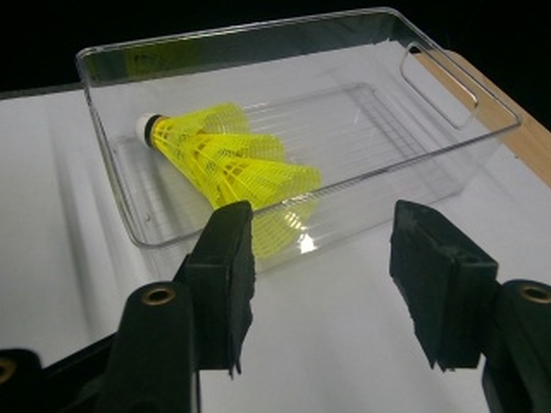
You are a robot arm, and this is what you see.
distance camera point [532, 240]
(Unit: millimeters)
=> 286 mm
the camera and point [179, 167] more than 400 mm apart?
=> No
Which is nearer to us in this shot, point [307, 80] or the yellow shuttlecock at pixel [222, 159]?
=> The yellow shuttlecock at pixel [222, 159]
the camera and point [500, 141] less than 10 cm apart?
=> No
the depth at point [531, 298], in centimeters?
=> 6.3 cm
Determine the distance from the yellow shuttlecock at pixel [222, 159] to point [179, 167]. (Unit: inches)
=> 1.7 in
